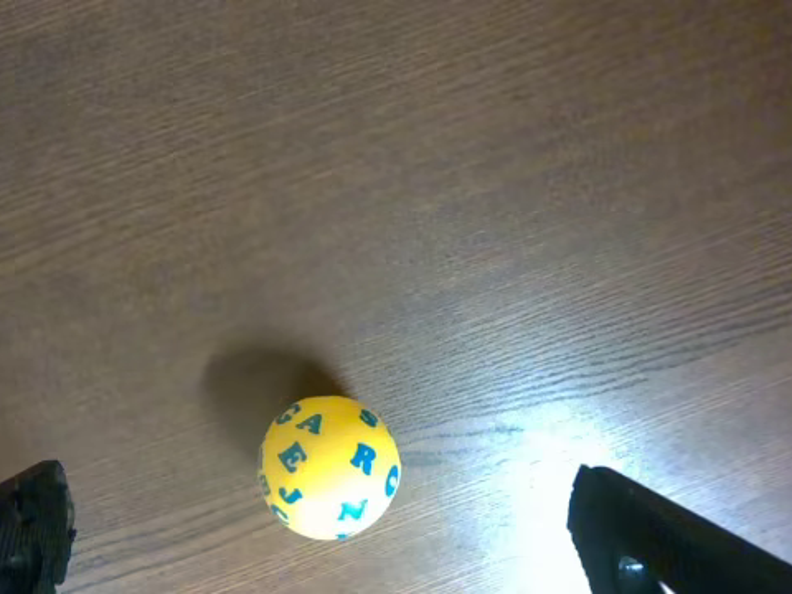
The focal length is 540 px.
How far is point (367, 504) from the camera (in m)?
0.229
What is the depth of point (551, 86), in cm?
27.2
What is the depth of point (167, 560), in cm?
29.1
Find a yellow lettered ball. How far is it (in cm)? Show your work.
Pixel: (329, 462)
Edge pixels: (330, 396), (330, 538)
Apparent span = 538 - 396 = 142 px
Physical span ≈ 6.0 cm
Distance from the camera = focal length × physical span / apparent span = 540 × 6.0 / 142 = 22.8 cm
